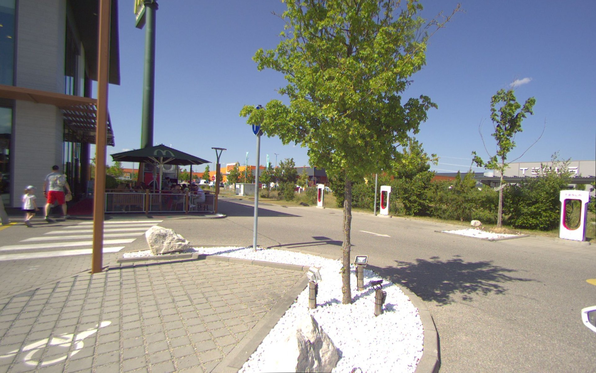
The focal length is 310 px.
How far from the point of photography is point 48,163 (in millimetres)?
11182

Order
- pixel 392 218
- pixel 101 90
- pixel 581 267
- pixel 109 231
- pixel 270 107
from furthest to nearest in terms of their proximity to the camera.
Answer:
pixel 392 218
pixel 109 231
pixel 581 267
pixel 101 90
pixel 270 107

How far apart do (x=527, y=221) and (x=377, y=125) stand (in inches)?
556

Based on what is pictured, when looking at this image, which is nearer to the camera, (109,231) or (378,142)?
(378,142)

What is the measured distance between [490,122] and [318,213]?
941 centimetres

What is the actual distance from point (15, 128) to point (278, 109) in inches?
468

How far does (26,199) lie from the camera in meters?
8.92

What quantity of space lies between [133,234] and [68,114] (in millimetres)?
8637

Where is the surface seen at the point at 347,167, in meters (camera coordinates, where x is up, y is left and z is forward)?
(0.22, -0.51, 3.27)

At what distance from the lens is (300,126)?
3850mm

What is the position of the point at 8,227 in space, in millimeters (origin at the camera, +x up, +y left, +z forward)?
(-1035, 8237, 8620)

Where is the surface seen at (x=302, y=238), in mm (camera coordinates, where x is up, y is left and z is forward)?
(-1273, -47, 8163)

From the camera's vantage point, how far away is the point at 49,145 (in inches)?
439

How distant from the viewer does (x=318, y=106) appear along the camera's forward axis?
2.90 metres

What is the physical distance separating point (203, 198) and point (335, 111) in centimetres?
1307

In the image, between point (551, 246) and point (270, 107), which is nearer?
point (270, 107)

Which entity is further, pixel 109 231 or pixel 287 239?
pixel 109 231

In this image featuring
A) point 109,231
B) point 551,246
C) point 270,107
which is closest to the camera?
point 270,107

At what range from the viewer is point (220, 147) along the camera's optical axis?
1445cm

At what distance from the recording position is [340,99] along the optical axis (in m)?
2.72

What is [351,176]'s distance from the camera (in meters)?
3.49

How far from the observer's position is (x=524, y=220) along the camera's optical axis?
14.1 m

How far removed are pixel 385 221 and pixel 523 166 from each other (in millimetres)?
68324
